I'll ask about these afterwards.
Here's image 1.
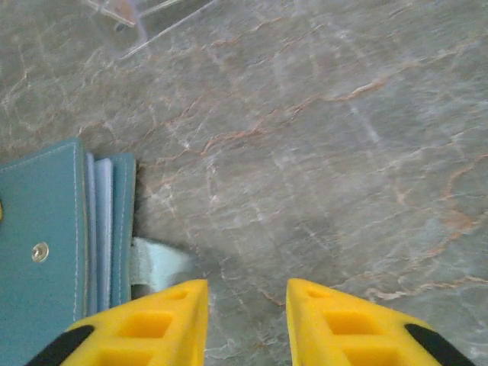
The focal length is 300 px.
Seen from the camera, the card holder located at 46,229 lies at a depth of 13.7 centimeters.
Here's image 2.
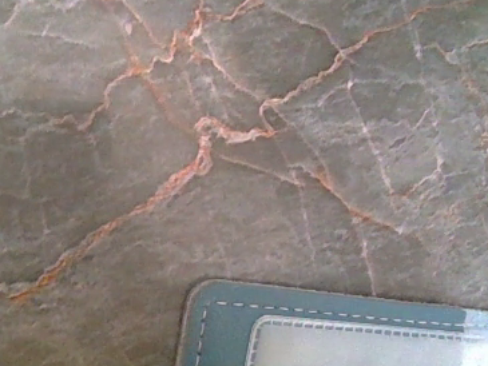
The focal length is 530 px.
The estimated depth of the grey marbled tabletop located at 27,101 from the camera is 7.9 centimeters.
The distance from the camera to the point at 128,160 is 8.5 centimeters.
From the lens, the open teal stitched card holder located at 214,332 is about 9.1 centimeters away.
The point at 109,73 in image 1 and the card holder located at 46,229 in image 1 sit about 9.1 centimeters from each other.
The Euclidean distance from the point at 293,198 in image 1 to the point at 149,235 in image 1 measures 7.1 centimeters.
